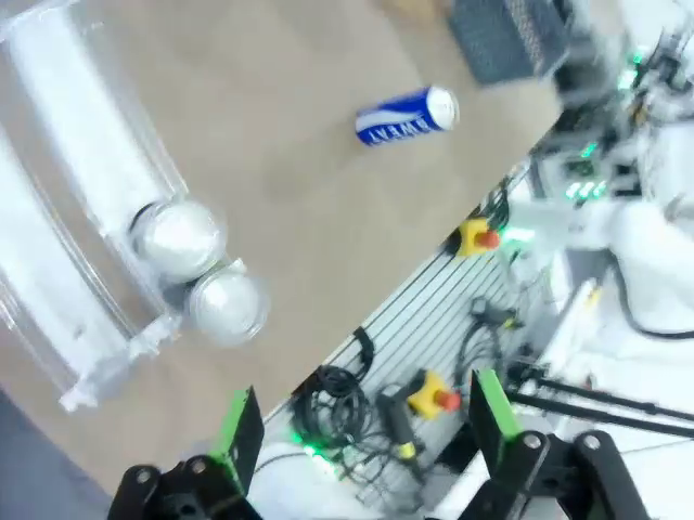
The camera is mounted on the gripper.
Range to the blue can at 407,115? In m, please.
Approx. 0.428 meters
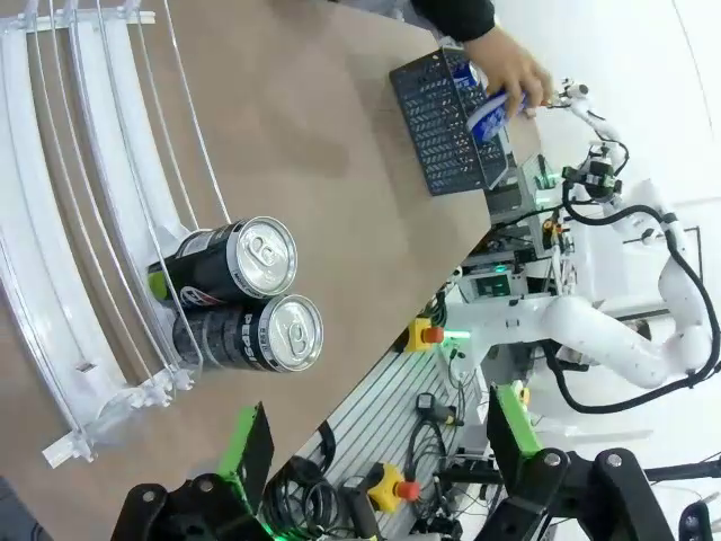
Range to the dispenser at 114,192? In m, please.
Approx. 0.309 meters
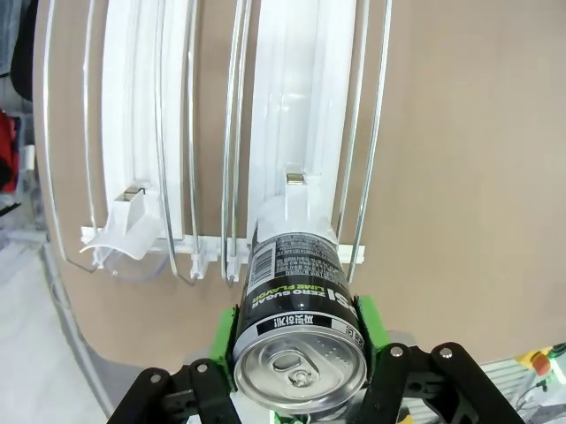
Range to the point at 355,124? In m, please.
Approx. 0.220 meters
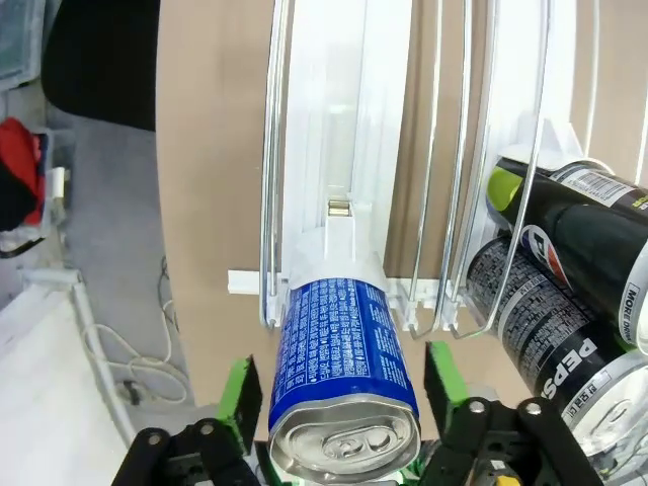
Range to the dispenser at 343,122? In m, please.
Approx. 0.197 meters
